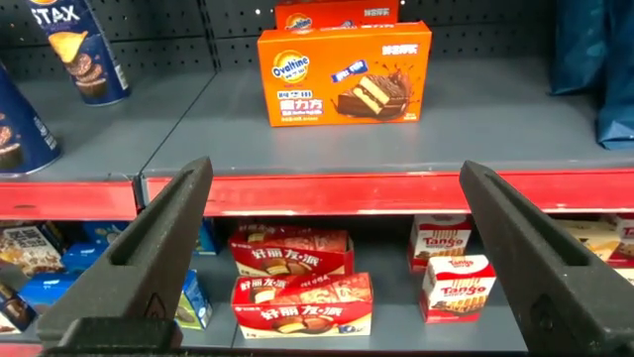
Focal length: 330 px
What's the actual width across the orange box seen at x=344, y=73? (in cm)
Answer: Roughly 10.3 cm.
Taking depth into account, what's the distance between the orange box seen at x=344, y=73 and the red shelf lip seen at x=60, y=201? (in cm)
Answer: Roughly 33.7 cm.
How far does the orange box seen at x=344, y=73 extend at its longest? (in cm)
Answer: Roughly 17.6 cm.
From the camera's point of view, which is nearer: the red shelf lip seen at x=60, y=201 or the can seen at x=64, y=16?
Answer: The red shelf lip.
